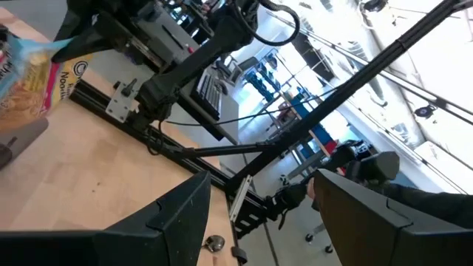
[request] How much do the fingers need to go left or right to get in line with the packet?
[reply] 21.3 cm to the left
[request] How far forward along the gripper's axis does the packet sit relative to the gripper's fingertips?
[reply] about 14.7 cm
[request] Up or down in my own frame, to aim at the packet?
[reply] up
